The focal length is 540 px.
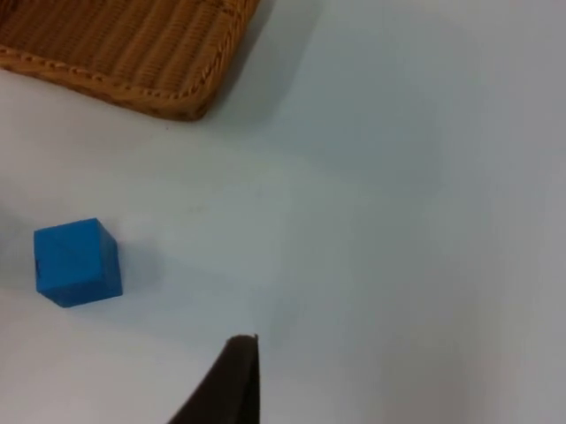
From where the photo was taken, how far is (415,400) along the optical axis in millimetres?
401

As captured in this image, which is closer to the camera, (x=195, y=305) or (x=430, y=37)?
(x=195, y=305)

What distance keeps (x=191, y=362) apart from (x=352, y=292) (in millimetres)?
138

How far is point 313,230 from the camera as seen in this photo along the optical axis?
46.0 centimetres

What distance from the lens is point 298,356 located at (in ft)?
1.368

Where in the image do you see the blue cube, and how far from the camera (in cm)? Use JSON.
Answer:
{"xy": [77, 263], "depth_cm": 40.3}

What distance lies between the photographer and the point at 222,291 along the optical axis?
440 millimetres

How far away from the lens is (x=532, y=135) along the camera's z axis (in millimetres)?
490

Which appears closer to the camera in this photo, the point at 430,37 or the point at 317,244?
the point at 317,244

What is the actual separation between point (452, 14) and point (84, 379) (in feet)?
1.585

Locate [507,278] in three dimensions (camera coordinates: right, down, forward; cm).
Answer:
(18.1, 4.1, 43.6)

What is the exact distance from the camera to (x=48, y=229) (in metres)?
0.416

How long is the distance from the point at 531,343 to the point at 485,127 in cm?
19.7

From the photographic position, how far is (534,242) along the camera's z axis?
1.471 feet

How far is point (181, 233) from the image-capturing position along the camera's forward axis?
46.2cm

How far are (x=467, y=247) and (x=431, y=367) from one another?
0.346 feet

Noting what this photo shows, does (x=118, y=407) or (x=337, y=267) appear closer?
(x=118, y=407)

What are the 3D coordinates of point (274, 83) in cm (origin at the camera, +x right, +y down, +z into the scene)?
(-0.7, -14.0, 52.3)
